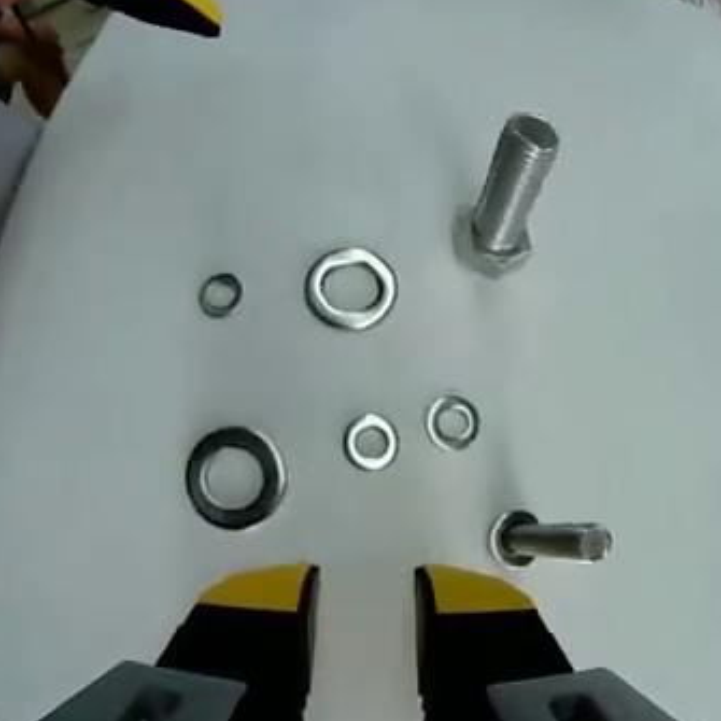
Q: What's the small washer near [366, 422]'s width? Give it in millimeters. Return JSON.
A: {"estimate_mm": 18}
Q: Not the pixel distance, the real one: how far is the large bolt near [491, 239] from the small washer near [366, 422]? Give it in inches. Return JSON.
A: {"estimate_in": 3.3}
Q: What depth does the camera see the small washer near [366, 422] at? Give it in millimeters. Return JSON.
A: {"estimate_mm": 157}
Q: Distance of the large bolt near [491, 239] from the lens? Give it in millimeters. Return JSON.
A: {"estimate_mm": 162}
